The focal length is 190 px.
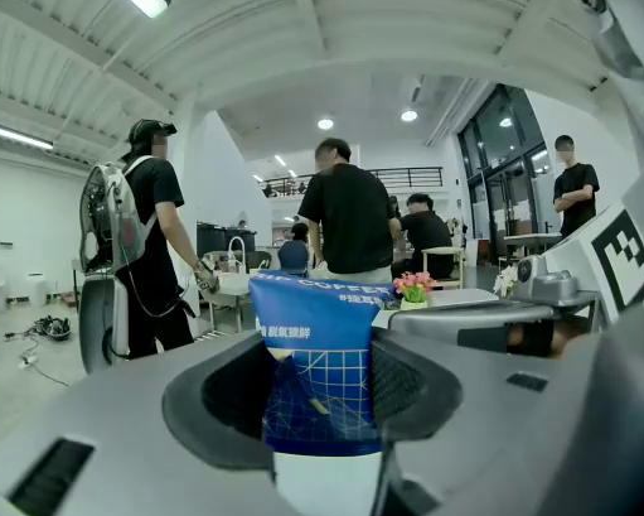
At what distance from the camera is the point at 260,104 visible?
187.05 inches

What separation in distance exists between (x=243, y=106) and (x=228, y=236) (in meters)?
5.16

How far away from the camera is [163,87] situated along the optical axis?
1.21 metres

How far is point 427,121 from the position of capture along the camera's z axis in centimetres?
536.2

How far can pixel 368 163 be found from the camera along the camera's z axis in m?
6.64

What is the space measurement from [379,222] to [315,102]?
20.108 feet

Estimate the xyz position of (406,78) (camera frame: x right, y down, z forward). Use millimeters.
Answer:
(2364, -4655, 3550)

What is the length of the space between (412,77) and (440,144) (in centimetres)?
331.8

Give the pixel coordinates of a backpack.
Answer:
(134,246)

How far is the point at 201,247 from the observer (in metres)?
1.94

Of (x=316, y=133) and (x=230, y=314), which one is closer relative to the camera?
(x=230, y=314)

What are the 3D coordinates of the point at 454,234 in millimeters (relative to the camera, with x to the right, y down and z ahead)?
(4345, -686, 5568)

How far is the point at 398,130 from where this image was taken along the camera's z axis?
238.01 inches

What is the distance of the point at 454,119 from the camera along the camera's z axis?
4.43m

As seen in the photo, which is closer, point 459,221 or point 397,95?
point 397,95

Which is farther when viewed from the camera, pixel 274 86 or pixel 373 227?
pixel 274 86

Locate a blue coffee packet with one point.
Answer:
(314, 351)

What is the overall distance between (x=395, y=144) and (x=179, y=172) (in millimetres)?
7321

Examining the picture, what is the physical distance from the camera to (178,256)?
150.4cm
